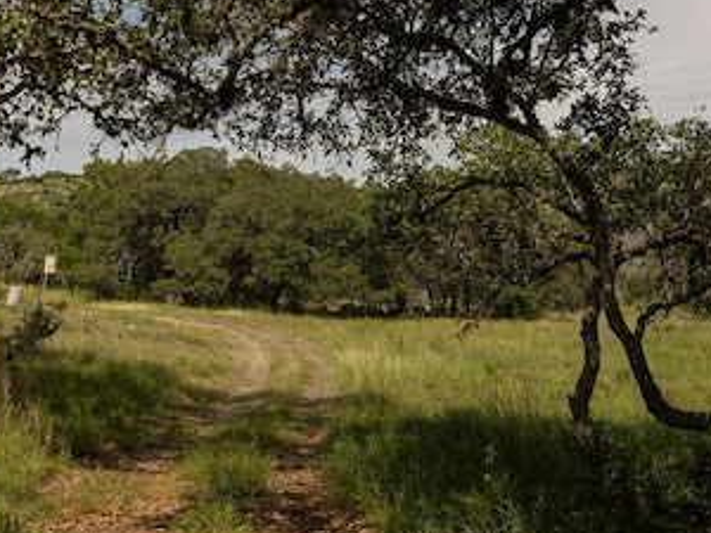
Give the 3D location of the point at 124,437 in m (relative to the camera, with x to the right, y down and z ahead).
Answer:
(-3.27, 2.39, 11.30)

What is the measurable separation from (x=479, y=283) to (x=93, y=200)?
69335mm

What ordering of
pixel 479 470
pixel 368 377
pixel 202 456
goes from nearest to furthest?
pixel 479 470 → pixel 202 456 → pixel 368 377

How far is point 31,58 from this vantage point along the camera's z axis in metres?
5.25

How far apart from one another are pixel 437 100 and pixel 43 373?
962 centimetres

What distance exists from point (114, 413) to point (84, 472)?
2347 millimetres

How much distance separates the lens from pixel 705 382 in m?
20.2

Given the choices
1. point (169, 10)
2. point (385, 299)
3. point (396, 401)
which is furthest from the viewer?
point (385, 299)

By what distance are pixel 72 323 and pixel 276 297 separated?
3712 centimetres

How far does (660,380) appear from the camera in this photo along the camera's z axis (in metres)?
20.6

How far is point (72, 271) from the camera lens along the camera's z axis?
72387mm

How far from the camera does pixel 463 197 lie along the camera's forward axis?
8.94m

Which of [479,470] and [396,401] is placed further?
[396,401]

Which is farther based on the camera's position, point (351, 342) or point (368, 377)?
point (351, 342)

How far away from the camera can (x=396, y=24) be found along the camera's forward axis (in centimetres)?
693

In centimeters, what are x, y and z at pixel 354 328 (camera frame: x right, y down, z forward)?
(-16, 283, 3846)

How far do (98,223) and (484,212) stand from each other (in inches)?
2563

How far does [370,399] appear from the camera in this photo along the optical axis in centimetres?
1446

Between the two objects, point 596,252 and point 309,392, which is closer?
point 596,252

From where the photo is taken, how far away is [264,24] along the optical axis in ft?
15.4

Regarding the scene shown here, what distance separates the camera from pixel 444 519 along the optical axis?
7.29 meters

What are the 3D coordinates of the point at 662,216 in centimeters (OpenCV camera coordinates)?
(298, -51, 830)

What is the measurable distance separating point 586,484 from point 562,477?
109cm
